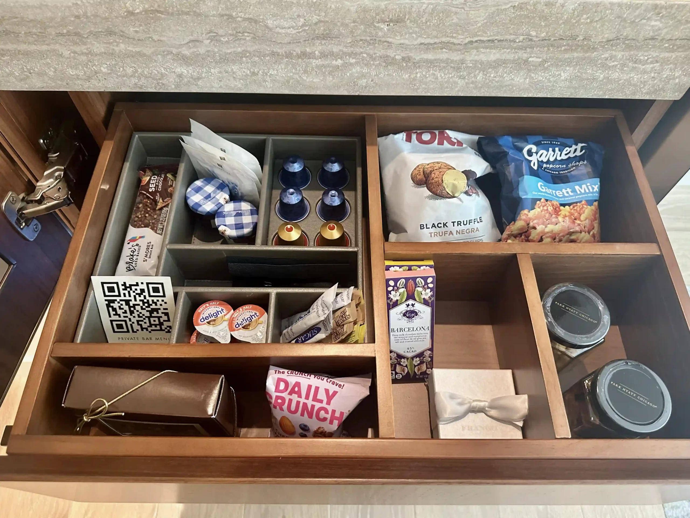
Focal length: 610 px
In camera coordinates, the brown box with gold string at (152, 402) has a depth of 55.4 cm.
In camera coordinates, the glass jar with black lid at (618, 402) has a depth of 56.0 cm.
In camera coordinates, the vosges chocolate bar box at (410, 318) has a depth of 63.6 cm.
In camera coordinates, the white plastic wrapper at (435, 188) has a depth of 67.0 cm.
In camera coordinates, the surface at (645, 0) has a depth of 51.9 cm.
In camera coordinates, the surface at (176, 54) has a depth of 57.0 cm.
